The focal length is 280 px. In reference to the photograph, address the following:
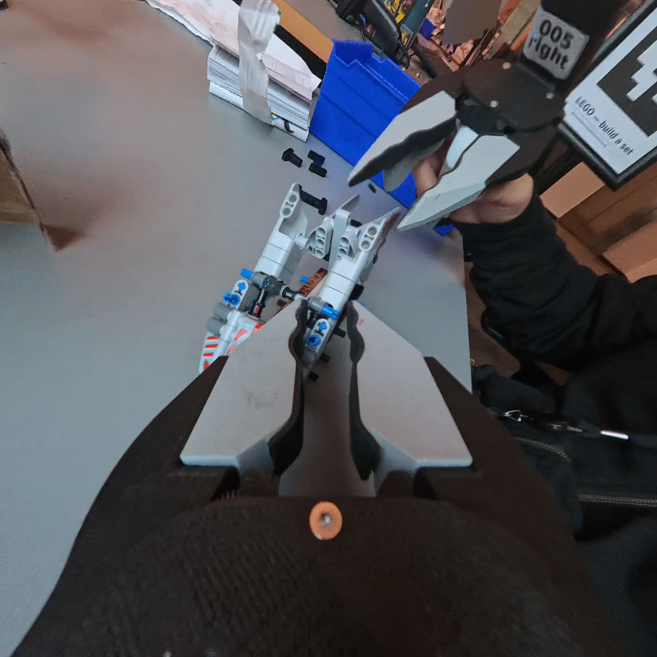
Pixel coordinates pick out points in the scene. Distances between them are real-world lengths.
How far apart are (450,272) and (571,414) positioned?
0.706 ft

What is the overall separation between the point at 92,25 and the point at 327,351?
42.5 centimetres

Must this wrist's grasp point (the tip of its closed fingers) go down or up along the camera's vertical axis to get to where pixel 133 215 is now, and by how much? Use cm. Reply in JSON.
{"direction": "up", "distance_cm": 6.5}

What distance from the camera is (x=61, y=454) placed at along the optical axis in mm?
119

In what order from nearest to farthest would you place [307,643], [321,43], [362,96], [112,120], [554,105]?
[307,643] → [554,105] → [112,120] → [362,96] → [321,43]

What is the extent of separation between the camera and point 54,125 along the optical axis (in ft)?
0.667

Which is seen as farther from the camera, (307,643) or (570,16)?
(570,16)

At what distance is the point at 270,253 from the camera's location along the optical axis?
0.147 m

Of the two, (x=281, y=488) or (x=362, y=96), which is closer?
(x=281, y=488)

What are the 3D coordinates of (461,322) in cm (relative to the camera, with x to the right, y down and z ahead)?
(16.1, -0.7, 33.6)

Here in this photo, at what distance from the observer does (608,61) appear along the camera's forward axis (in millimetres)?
531

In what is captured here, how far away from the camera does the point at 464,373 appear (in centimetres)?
28.5

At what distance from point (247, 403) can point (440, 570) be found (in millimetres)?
55

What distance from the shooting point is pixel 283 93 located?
0.354 meters

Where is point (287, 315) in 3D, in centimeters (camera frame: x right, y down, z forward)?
(-1.7, -0.5, 11.6)

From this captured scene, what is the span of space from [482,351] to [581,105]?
1.213 metres

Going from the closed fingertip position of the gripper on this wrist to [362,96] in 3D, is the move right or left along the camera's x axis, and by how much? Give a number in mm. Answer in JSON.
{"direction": "right", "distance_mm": 44}

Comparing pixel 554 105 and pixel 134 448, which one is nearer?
pixel 134 448

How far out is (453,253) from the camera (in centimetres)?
43.7

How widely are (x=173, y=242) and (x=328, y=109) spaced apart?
32.0 cm

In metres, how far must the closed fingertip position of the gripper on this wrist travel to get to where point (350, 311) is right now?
0.033

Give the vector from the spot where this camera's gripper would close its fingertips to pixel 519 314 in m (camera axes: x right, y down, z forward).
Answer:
(0.254, -0.004, 0.214)

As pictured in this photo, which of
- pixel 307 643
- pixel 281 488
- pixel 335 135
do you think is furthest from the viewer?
pixel 335 135

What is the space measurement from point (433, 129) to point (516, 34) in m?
6.710

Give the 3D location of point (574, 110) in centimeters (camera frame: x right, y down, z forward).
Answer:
(51.5, -45.8, 57.8)

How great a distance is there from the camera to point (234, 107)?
346mm

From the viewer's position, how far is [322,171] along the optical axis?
0.354 metres
